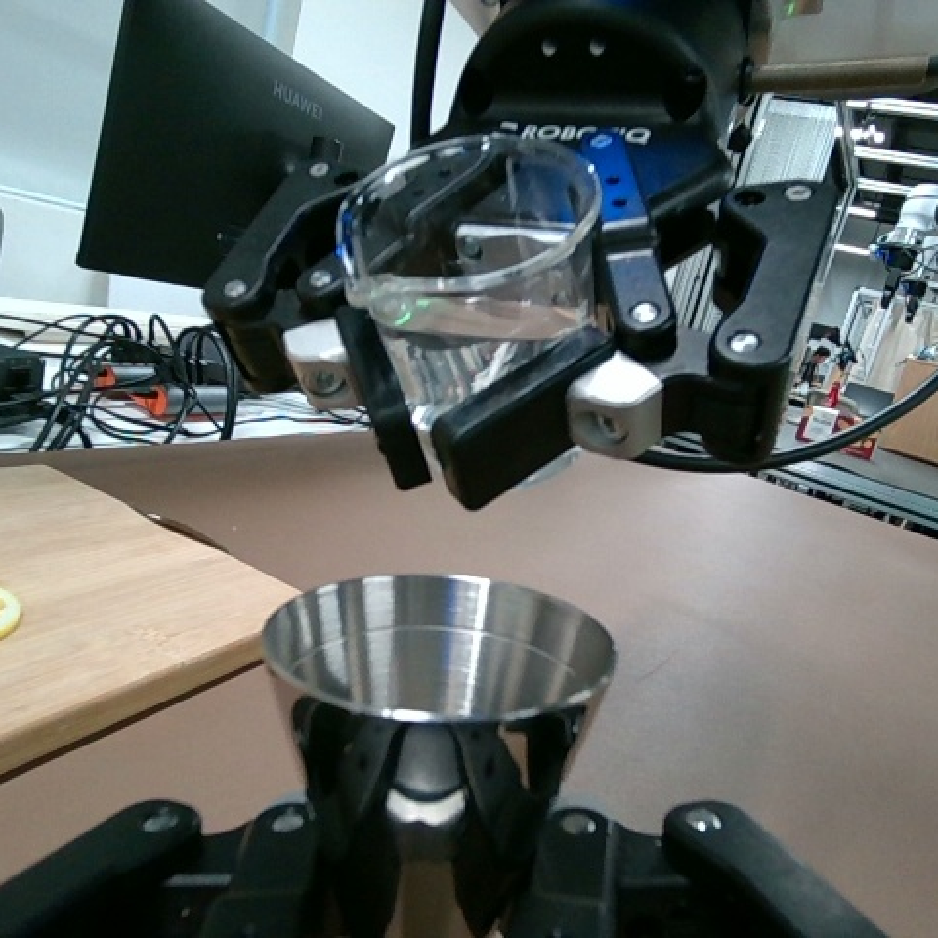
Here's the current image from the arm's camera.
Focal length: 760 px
In the comparison between the cup near [466, 249] and the jigger, the closer to the camera is the jigger.
From the image, the width of the cup near [466, 249] is estimated at 0.057 m.
